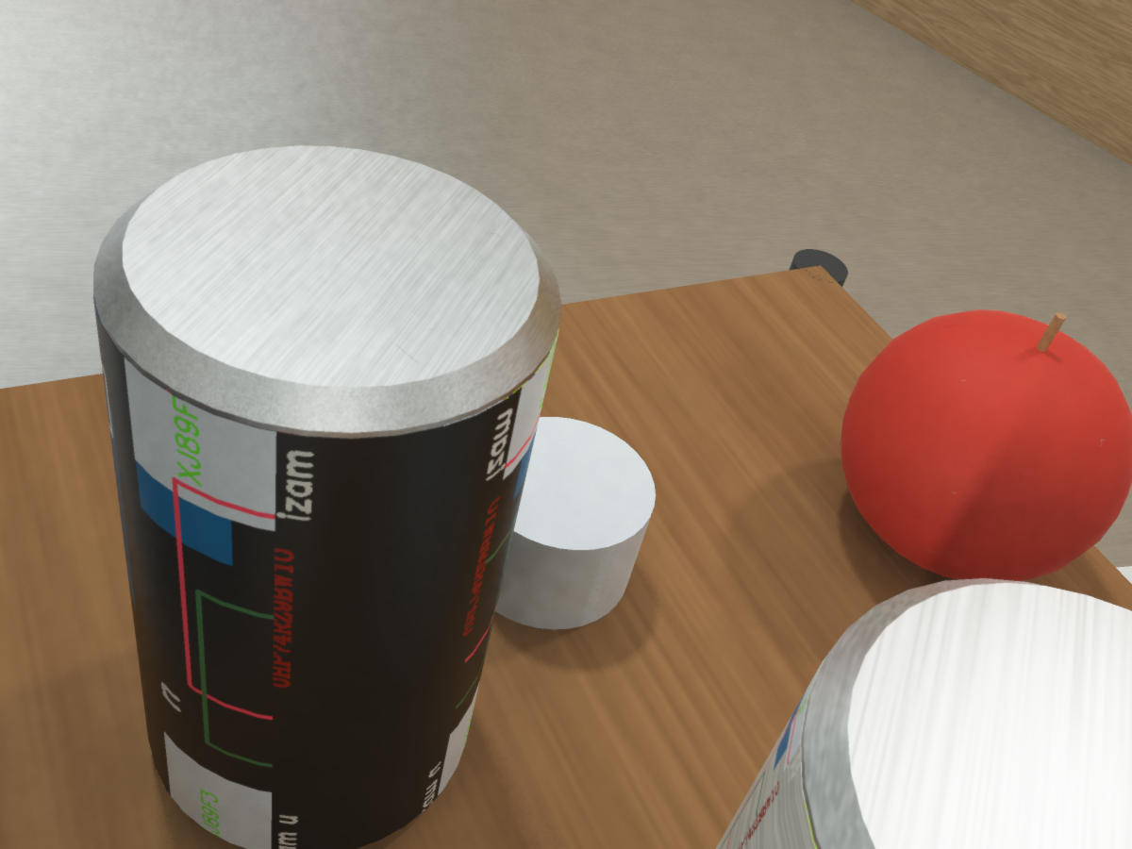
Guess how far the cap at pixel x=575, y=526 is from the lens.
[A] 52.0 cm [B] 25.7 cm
B
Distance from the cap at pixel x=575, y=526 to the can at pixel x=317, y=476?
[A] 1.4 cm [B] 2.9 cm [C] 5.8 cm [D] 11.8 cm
D
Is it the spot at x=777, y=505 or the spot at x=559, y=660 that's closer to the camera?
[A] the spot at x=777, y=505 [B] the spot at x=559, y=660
B
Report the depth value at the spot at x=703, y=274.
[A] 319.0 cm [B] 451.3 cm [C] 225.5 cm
C
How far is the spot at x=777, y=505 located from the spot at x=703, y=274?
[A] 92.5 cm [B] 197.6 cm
B
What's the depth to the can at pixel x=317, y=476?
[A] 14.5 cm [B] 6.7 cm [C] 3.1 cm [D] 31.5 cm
A
